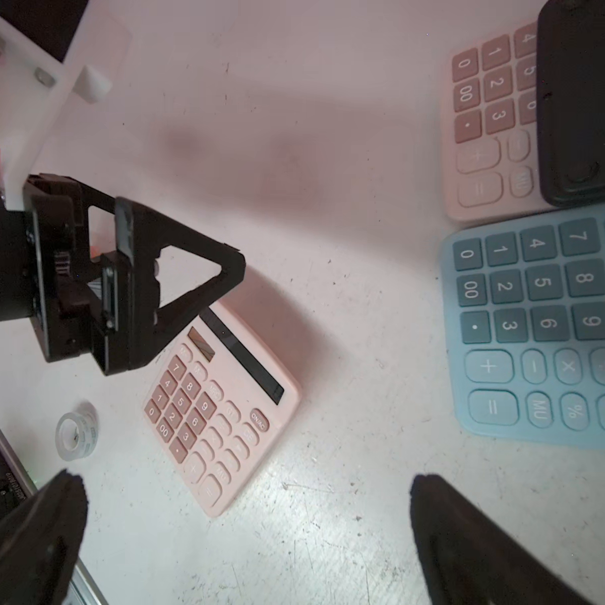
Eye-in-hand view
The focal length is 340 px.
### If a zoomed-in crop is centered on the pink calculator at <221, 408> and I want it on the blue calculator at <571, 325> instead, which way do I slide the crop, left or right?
right

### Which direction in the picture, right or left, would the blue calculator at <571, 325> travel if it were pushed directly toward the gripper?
left

